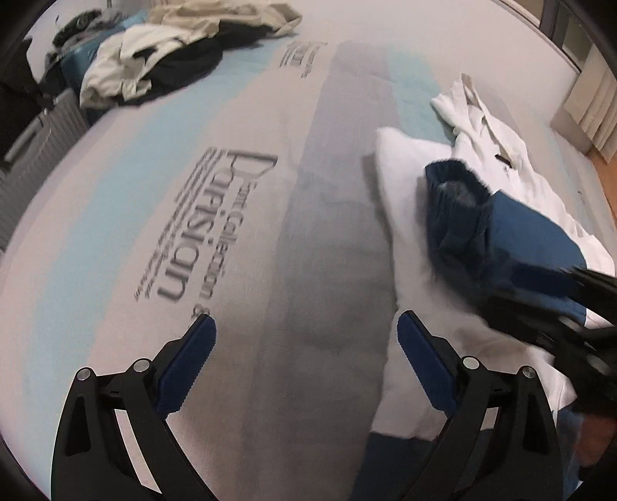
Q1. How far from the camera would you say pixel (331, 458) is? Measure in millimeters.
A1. 118 millimeters

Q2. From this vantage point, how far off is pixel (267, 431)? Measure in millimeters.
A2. 125 millimeters

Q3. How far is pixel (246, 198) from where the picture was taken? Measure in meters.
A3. 0.229 meters

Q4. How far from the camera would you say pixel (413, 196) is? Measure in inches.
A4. 7.9 inches

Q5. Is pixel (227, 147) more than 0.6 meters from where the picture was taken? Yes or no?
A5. no

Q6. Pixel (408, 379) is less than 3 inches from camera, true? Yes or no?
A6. no

